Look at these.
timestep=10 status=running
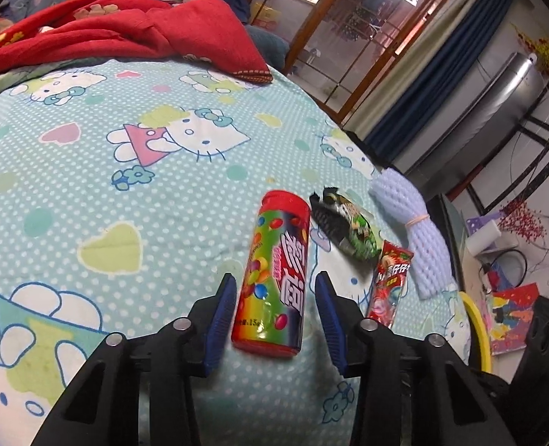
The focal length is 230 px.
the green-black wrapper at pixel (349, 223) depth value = 16.4 cm.
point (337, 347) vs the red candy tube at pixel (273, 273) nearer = Point (337, 347).
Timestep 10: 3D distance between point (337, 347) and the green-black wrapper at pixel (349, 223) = 10.5 cm.
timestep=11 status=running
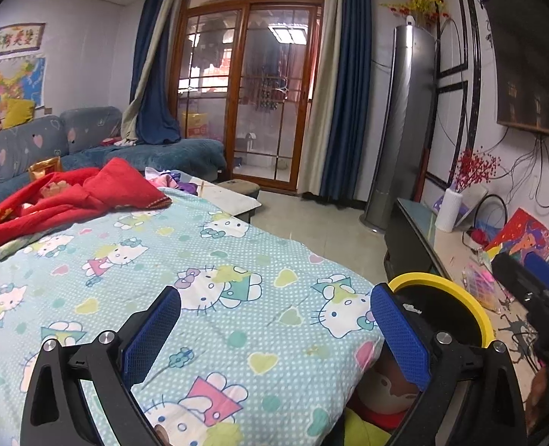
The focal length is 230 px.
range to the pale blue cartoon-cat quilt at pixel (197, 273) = 31.5 cm.
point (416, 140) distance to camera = 151.3 cm.
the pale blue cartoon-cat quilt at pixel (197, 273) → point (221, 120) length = 246.0 cm.
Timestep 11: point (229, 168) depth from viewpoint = 254.7 cm.
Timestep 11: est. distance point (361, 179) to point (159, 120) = 220.8 cm.
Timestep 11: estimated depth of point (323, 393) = 16.9 cm.
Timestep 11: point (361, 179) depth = 209.8 cm.
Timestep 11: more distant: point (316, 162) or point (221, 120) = Point (221, 120).
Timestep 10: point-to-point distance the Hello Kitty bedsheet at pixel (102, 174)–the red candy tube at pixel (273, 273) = 12.2 cm.
